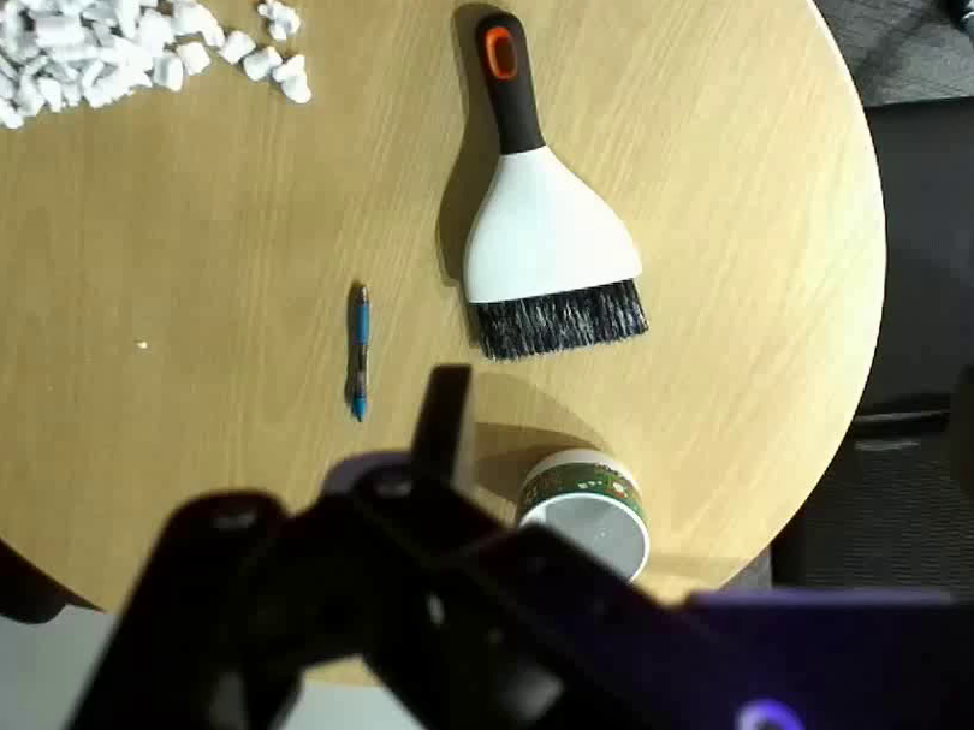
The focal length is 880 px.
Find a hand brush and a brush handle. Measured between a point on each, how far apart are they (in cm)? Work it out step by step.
Hand brush: at (554, 262), depth: about 75.3 cm
Brush handle: at (502, 34), depth: about 64.9 cm
Gap across the image: about 16.9 cm
Depth gap = 75.3 - 64.9 = 10.4 cm
Distance = sqrt(gap across the image^2 + depth gap^2) = sqrt(16.9^2 + 10.4^2) = 19.8 cm
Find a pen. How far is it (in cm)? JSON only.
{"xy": [362, 307], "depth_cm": 77.6}
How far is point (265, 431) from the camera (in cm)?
84.0
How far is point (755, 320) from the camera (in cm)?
78.3
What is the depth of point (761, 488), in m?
0.875
